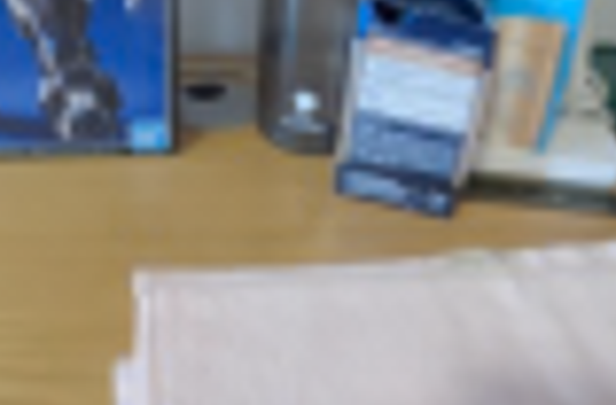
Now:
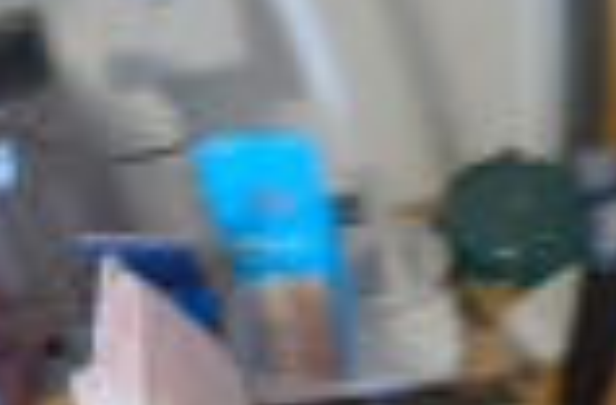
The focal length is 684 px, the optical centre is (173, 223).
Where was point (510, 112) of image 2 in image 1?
out of view
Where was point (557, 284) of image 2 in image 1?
out of view
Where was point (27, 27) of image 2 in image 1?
out of view
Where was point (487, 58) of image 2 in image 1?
out of view
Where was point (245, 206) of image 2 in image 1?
out of view
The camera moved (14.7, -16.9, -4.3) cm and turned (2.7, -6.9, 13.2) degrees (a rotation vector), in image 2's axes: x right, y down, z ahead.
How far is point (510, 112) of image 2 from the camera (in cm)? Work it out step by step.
In image 1: out of view, so can't triangulate
Estimated depth ≈ 51.6 cm
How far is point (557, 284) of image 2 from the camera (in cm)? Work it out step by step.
In image 1: out of view, so can't triangulate
Estimated depth ≈ 39.2 cm
